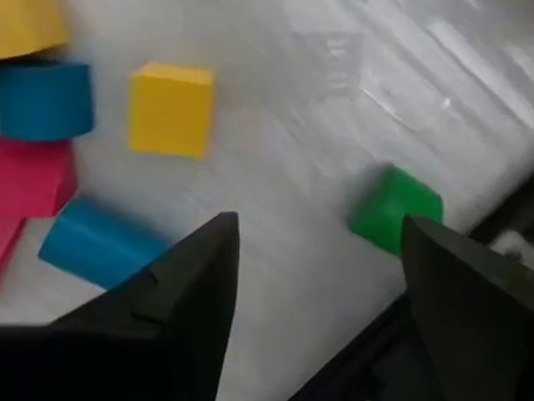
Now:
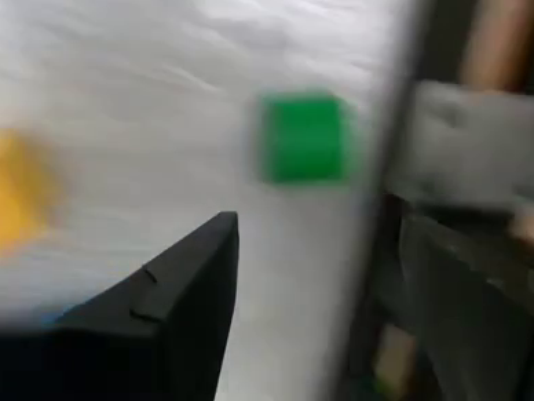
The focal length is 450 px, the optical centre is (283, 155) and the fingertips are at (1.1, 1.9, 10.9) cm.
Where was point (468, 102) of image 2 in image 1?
[529, 258]
